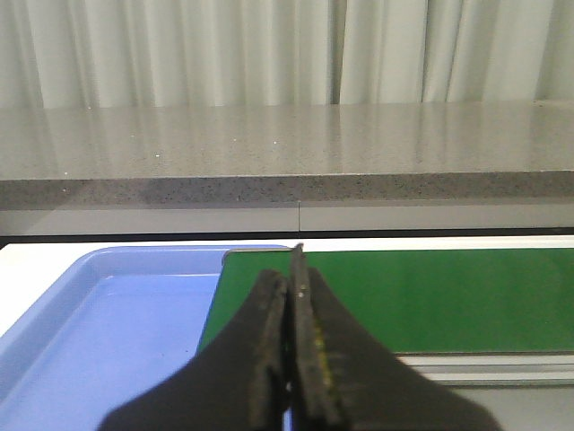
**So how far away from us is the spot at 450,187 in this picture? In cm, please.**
Around 58.5 centimeters.

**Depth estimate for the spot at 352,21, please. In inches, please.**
Around 39.3 inches.

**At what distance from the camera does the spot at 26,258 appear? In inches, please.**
Around 22.7 inches.

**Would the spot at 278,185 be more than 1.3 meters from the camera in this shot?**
No.

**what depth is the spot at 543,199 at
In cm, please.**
Around 58.6 centimeters.

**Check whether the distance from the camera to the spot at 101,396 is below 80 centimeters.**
Yes.

